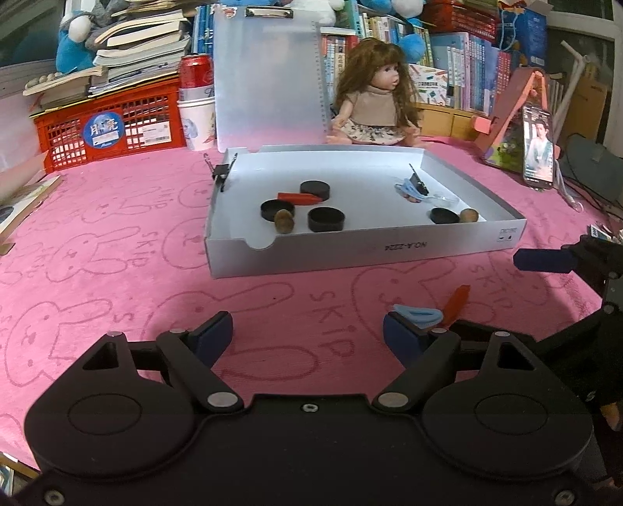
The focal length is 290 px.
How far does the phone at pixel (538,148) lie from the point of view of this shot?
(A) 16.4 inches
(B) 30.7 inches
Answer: (A) 16.4 inches
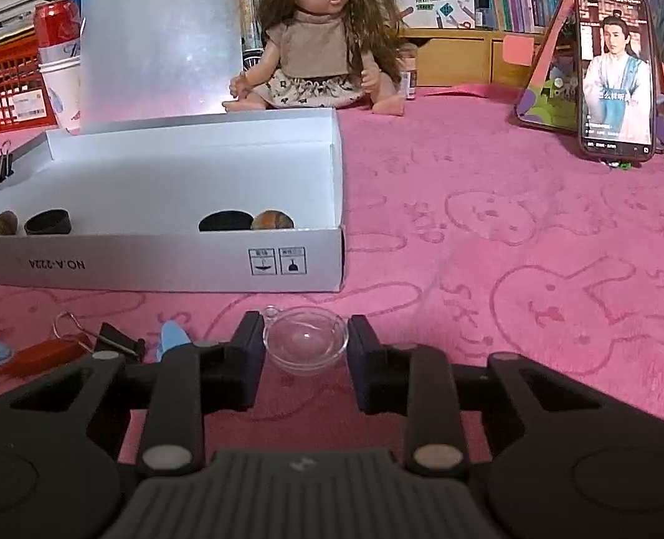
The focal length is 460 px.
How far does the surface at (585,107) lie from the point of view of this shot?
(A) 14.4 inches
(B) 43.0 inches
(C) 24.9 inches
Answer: (A) 14.4 inches
